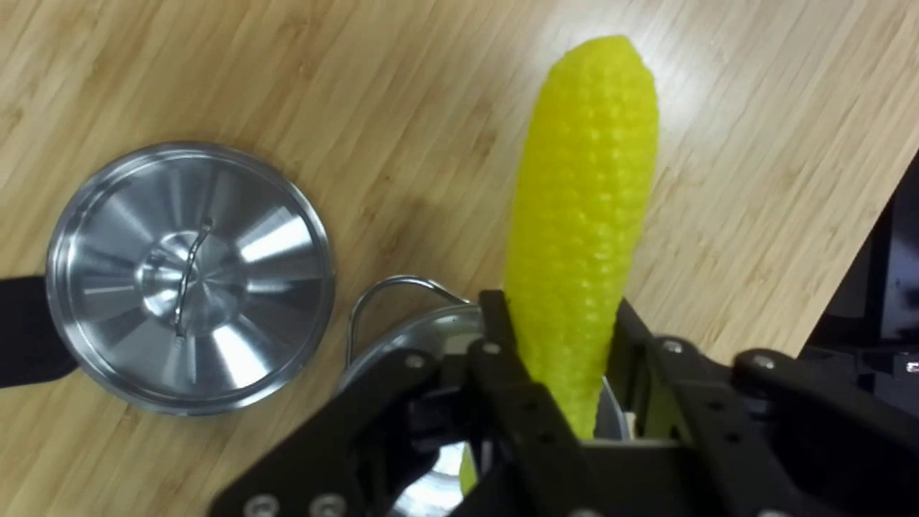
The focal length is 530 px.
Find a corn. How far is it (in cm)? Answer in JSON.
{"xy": [585, 180], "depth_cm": 12.9}
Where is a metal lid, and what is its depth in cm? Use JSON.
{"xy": [193, 286], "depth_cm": 23.6}
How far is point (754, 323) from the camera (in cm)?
26.4
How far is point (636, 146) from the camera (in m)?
0.127
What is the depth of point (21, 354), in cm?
23.4
